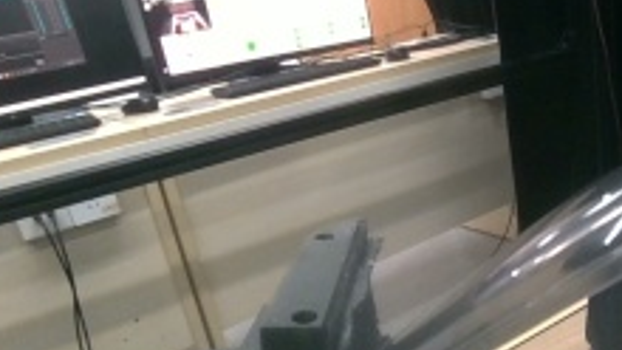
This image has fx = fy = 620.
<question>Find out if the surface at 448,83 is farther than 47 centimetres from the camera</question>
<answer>yes</answer>
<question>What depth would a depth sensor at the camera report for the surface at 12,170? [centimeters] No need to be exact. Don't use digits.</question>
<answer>one hundred fourteen centimetres</answer>
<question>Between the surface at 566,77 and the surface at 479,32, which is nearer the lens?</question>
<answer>the surface at 566,77</answer>
